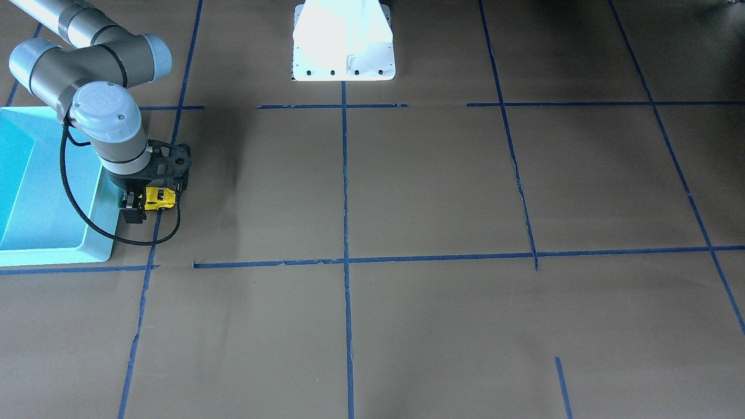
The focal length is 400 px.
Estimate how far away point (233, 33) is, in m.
1.071
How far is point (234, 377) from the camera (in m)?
0.735
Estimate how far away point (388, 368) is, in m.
0.750
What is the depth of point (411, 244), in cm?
85.3
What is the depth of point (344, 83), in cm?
102.1
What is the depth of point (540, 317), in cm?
80.6
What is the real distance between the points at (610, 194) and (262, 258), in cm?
79.1
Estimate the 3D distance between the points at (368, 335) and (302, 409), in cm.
17.4
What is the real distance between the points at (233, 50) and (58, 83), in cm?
55.8
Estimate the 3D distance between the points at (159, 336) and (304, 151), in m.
0.482
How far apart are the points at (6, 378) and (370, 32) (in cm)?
106.3
